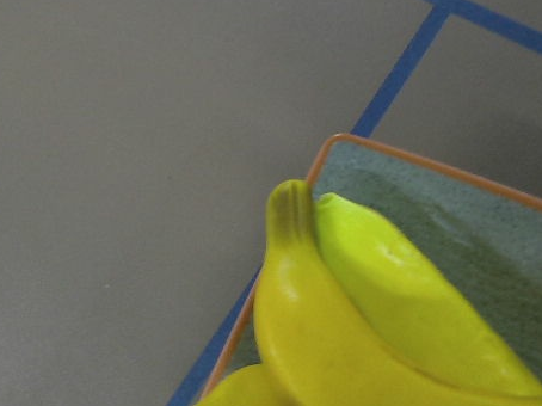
> Quick one: is the banana at (414, 308) under 2 inches wide? True or false?
True
> Please tell me how long the banana at (414, 308) is.
3.5 inches
> How far is the banana at (414, 308) from me, looking through this camera?
7.4 inches
